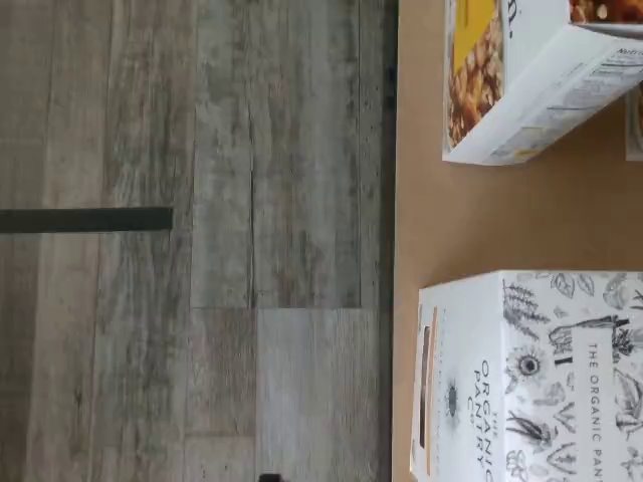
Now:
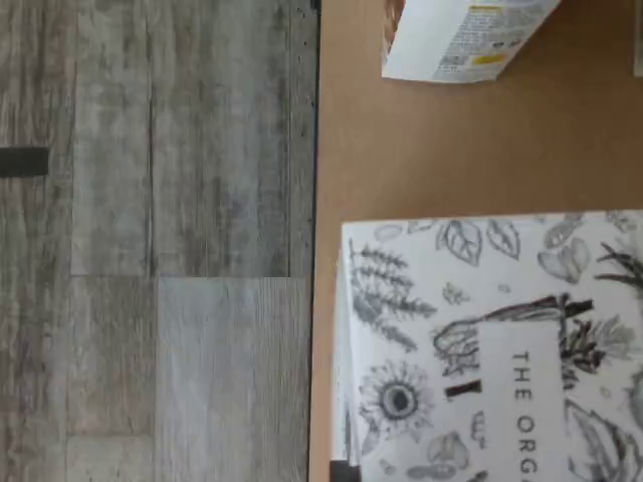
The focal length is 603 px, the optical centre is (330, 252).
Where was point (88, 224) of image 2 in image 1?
[204, 267]
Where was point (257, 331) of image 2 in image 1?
[336, 352]
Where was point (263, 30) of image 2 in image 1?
[339, 118]
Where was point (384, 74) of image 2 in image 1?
[444, 158]
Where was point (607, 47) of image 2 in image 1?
[605, 140]
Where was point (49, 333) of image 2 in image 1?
[172, 354]
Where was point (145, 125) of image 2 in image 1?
[247, 190]
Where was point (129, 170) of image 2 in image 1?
[235, 225]
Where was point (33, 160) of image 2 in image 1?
[160, 217]
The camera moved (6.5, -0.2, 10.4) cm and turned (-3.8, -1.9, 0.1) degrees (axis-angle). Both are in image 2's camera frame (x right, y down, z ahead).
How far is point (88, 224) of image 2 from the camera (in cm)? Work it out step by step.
In image 1: (204, 267)
Lens distortion: small
Without the rotation = (204, 267) rotated by (3.8, 1.9, -0.1) degrees = (225, 227)
Shift in x = 225 - 88 = 137 px
Pixels from centre = 225 - 330 = -105 px
Depth = (focal length * move right - pixels from centre * move ahead) / shift = (603 * 6.5 - (-105) * 10.4) / 137 = (3919.5 - (-1092)) / 137 = 5011.5 / 137 = 36.6 cm
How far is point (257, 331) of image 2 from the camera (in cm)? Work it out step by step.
In image 1: (336, 352)
Lens distortion: small
Without the rotation = (336, 352) rotated by (3.8, 1.9, -0.1) degrees = (356, 311)
Shift in x = 356 - 257 = 99 px
Pixels from centre = 356 - 330 = 26 px
Depth = (focal length * move right - pixels from centre * move ahead) / shift = (603 * 6.5 - 26 * 10.4) / 99 = (3919.5 - 270.4) / 99 = 3649.1 / 99 = 36.9 cm
